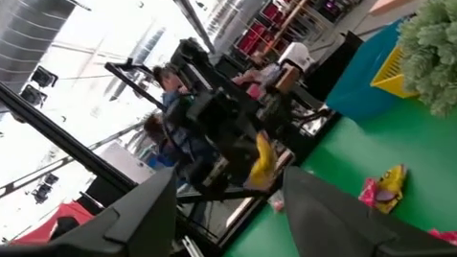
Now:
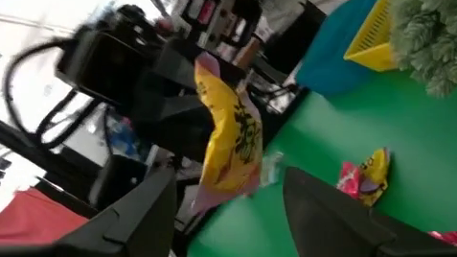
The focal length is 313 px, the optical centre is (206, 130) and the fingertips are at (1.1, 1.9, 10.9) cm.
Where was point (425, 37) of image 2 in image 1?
[425, 67]
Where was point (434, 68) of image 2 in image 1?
[436, 92]
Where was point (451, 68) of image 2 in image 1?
[446, 92]
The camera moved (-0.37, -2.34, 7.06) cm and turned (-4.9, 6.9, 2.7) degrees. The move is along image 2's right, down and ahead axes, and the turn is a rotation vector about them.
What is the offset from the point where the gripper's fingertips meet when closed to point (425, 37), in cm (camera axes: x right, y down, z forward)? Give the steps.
In image 1: (425, 67)
Lens distortion: small
With the camera's turn undone = (425, 67) rotated by (4.9, -6.9, -2.7) degrees = (373, 35)
Parallax in x = 373 - 425 = -52 px
Pixels from centre = 373 - 206 = 167 px
Depth = (focal length · move right - pixels from centre · move ahead) / parallax = (313 · (-0.37) - 167 · 7.06) / (-52) = (-115.81 - 1179.02) / (-52) = -1294.83 / (-52) = 24.9 cm
Right of the camera ≈ 17.7 cm
Down from the camera ≈ -7.5 cm
From the fingertips = (right, down, depth) - fingertips = (17.7, -7.5, 24.9) - (1.1, 1.9, 10.9) = (16.6, -9.4, 14.0) cm
Between the fingers? no
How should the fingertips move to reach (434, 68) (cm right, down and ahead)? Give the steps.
In image 1: (436, 92)
Lens distortion: small
With the camera's turn undone = (436, 92) rotated by (4.9, -6.9, -2.7) degrees = (383, 59)
Parallax in x = 383 - 434 = -51 px
Pixels from centre = 383 - 206 = 177 px
Depth = (focal length · move right - pixels from centre · move ahead) / parallax = (313 · (-0.37) - 177 · 7.06) / (-51) = (-115.81 - 1249.62) / (-51) = -1365.43 / (-51) = 26.8 cm
Right of the camera ≈ 19.8 cm
Down from the camera ≈ -5.4 cm
From the fingertips = (right, down, depth) - fingertips = (19.8, -5.4, 26.8) - (1.1, 1.9, 10.9) = (18.7, -7.3, 15.9) cm
Between the fingers? no
